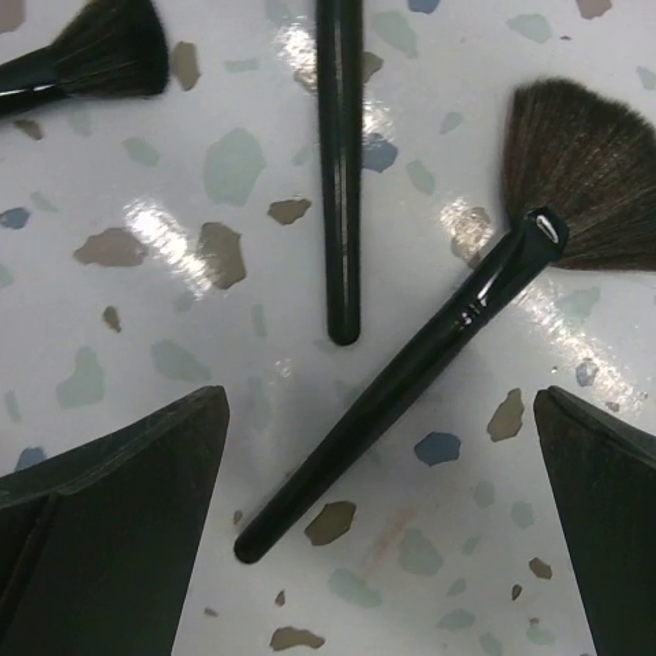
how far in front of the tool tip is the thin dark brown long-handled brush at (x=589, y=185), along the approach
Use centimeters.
5.7 cm.
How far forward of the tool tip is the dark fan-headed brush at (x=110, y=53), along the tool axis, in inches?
3.0 in.
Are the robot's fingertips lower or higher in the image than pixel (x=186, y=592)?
Higher.
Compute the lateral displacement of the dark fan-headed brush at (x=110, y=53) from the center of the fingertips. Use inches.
Left by 3.0 in.
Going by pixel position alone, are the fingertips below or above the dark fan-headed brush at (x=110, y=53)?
Below.
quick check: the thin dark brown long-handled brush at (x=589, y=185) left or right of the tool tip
Right.
